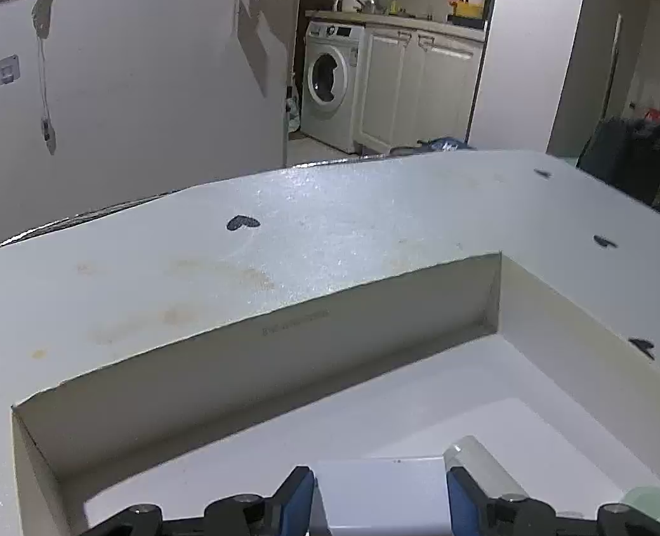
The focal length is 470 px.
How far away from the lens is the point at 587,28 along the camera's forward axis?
147.5 centimetres

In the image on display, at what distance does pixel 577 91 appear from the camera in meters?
1.625

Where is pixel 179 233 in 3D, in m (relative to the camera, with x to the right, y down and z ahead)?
(-0.126, -0.032, 0.386)

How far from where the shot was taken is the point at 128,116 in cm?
100.2

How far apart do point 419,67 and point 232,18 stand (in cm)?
149.4

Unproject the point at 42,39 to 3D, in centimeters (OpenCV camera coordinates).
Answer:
(-62.0, -52.9, 80.1)

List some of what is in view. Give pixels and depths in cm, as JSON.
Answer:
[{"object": "white tray", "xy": [267, 342], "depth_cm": 21.7}, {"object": "pale grey block", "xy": [381, 507], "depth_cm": 11.9}]

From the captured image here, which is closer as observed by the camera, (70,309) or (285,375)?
(285,375)

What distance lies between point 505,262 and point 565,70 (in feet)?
5.551

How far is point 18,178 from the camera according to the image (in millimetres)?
908

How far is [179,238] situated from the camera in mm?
381

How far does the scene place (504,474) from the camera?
0.166 metres

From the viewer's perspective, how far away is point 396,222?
42.4 centimetres

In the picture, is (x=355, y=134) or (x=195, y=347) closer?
(x=195, y=347)

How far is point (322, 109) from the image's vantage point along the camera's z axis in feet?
9.933

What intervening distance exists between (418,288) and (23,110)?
1018mm

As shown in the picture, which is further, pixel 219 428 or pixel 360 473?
pixel 219 428

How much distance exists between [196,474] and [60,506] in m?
0.067
